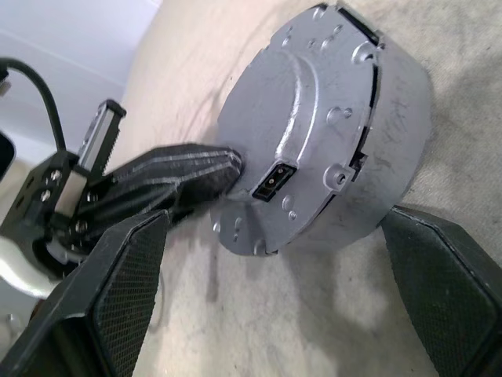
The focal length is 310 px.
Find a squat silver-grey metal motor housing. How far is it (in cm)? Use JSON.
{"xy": [325, 117], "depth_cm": 9.0}
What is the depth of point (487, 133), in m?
0.083
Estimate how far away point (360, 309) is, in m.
0.100
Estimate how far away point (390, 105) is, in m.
0.083
